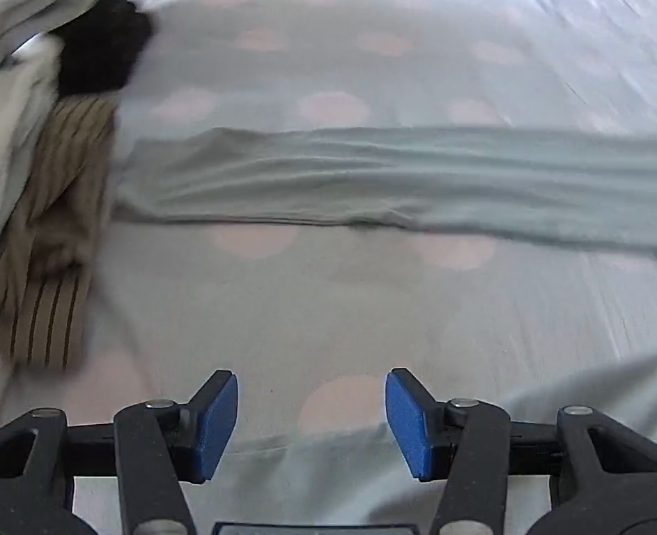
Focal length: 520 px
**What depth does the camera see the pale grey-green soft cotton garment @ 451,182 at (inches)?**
16.6

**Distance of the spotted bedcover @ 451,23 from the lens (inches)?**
26.6

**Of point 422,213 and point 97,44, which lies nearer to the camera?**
point 422,213

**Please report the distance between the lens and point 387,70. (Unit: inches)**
22.1

